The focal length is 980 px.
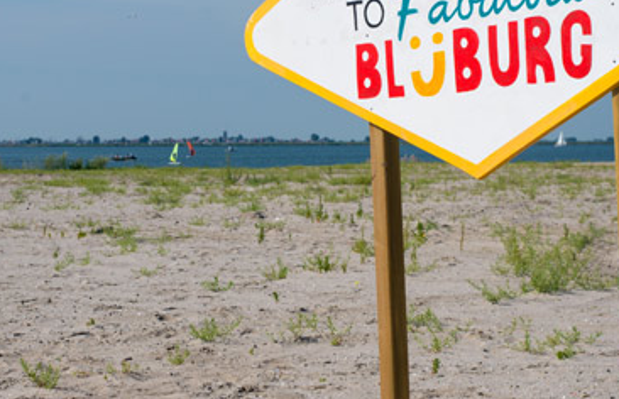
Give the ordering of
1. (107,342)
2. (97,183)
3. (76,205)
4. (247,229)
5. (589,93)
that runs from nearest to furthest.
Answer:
1. (589,93)
2. (107,342)
3. (247,229)
4. (76,205)
5. (97,183)

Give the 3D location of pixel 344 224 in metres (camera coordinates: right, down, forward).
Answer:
(0.51, 0.36, 14.51)

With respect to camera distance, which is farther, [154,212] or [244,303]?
[154,212]

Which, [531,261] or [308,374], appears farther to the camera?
[531,261]

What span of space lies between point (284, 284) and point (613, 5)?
661 centimetres

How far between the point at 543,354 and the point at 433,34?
10.9 ft

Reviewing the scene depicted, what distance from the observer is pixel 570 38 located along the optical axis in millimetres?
4145

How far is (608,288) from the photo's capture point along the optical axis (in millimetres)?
9700

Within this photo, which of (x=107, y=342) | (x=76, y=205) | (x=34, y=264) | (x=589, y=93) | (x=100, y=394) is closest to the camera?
(x=589, y=93)

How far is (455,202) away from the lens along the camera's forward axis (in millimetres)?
17711

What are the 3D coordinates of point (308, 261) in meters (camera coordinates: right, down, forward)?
(-0.01, 0.71, 11.35)

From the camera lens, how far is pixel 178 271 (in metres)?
11.0

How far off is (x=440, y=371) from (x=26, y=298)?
175 inches

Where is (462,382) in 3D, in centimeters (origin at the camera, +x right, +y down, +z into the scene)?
(100, 120, 652)

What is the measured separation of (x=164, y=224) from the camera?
15184mm

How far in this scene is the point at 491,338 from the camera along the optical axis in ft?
25.4

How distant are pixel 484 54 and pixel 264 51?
153cm

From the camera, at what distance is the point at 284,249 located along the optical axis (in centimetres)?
1263

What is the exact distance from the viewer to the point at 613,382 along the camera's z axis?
20.8ft

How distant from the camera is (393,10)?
490cm

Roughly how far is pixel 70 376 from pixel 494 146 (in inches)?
147

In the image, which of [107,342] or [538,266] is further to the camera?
[538,266]

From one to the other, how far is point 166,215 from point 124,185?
7.46 meters
